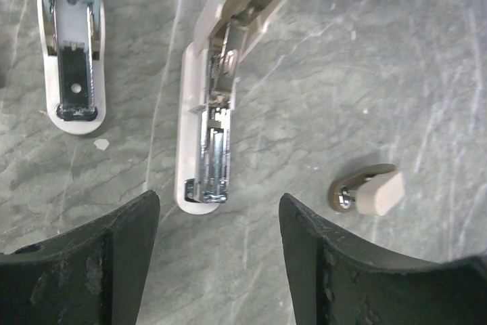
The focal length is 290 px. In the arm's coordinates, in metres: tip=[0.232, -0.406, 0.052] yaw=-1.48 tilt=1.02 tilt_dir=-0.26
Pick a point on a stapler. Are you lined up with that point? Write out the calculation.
Stapler: pixel (70, 18)
Where the gripper would land if it went straight down: (207, 197)
Offset right in the image ≈ -0.071 m
Offset up in the image ≈ 0.085 m
Image right, in the arm's axes = (cos(yaw), sin(yaw)) = (cos(-1.48), sin(-1.48)) = (0.091, -0.996)
Image up, in the arm's axes = (-sin(yaw), cos(yaw)) = (0.996, 0.091)
Move = offset right × image right + offset up × image up = -0.071 × (0.091, -0.996) + 0.085 × (0.996, 0.091) = (0.078, 0.078) m
Target = tip + move = (0.232, -0.406) + (0.078, 0.078) = (0.310, -0.328) m
Length of the move = √(0.078² + 0.078²) = 0.110 m
Lined up (within 0.02 m)? 0.110 ≥ 0.02, so no
